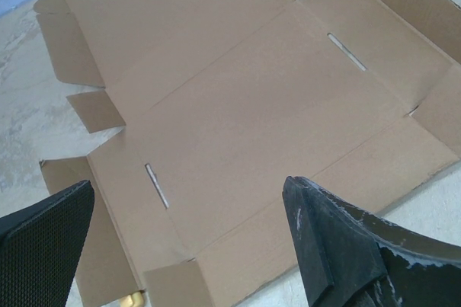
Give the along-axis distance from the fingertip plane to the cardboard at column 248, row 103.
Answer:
0.185 meters
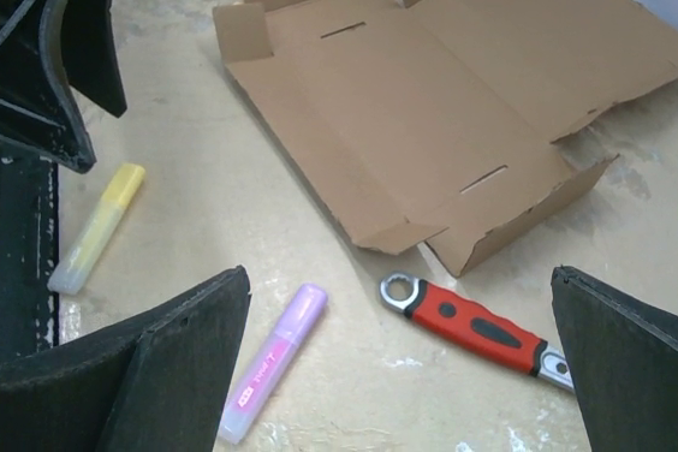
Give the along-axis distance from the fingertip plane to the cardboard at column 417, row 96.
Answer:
0.361 meters
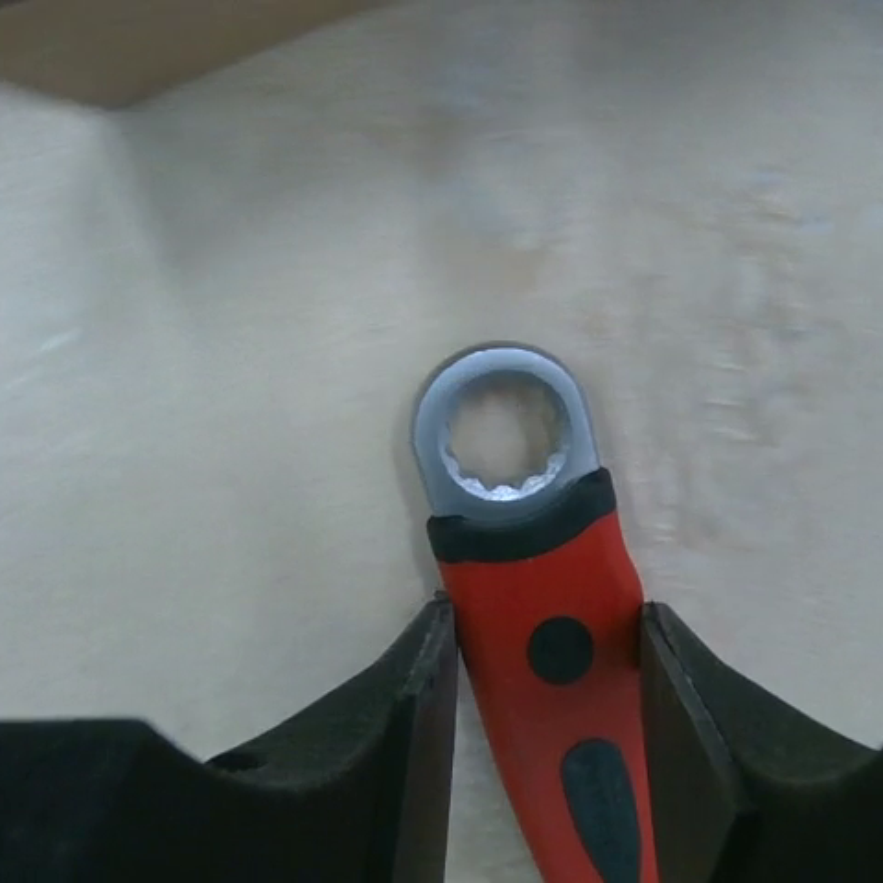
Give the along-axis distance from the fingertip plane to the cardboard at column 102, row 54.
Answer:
0.031 meters
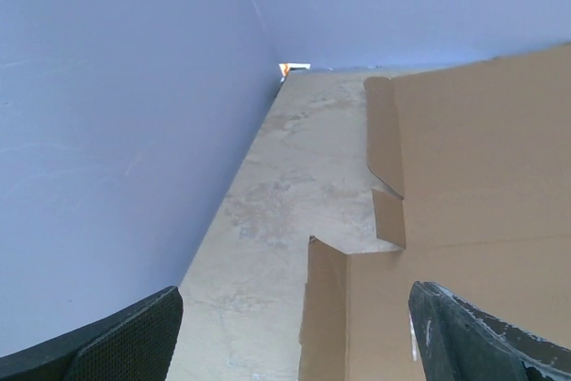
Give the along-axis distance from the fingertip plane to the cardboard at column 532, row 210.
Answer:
0.207 meters
